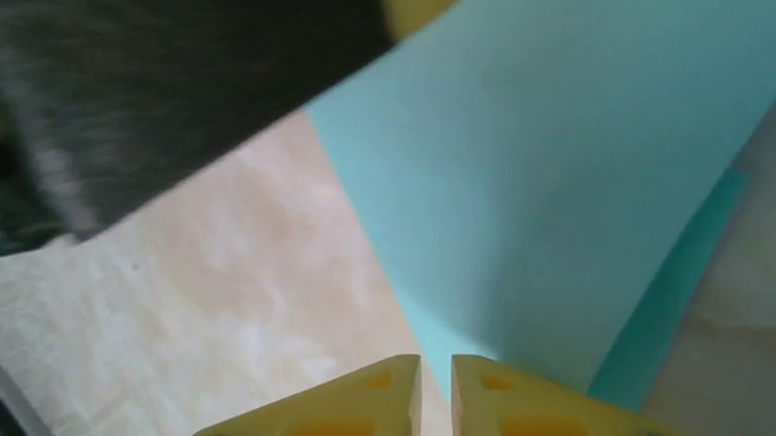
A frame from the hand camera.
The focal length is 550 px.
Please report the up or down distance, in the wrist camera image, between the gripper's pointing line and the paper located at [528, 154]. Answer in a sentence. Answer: It's 3.7 cm up.
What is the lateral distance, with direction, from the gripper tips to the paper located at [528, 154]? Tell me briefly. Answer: 1.4 cm right.
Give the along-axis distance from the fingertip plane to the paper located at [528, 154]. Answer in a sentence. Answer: The paper located at [528, 154] is 1.2 cm ahead.
